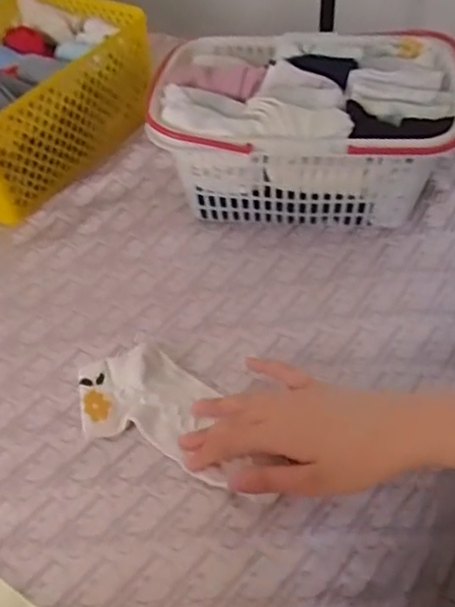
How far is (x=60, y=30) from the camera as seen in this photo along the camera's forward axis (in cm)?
72.5

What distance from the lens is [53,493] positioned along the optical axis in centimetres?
43.1

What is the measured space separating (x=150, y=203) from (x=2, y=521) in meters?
0.347

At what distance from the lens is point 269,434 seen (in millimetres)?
402

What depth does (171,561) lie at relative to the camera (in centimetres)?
39.1

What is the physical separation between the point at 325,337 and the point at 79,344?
0.701ft

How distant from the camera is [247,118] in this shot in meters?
0.527

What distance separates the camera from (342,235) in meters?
0.585

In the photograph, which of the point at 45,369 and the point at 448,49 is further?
the point at 448,49

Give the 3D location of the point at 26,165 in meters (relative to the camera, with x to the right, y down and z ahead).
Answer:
(-0.207, -0.140, 0.619)

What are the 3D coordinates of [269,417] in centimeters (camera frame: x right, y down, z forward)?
(2.9, 8.0, 40.8)

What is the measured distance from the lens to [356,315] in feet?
1.707

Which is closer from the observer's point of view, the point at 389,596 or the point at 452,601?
the point at 389,596

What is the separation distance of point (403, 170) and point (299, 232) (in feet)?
0.382

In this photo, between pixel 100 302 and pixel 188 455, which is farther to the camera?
pixel 100 302

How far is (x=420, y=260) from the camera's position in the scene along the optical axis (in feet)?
1.828

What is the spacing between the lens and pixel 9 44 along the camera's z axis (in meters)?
0.725

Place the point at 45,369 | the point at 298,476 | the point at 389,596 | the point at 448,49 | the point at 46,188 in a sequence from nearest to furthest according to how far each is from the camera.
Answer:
the point at 298,476
the point at 389,596
the point at 45,369
the point at 448,49
the point at 46,188

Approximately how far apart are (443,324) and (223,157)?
9.51 inches

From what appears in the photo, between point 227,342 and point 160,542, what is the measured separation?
17.8cm

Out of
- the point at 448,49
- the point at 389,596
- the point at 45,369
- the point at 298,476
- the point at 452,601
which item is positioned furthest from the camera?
the point at 452,601

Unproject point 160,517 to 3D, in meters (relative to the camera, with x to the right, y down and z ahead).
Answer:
(-0.048, 0.153, 0.413)

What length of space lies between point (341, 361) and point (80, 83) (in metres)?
0.399
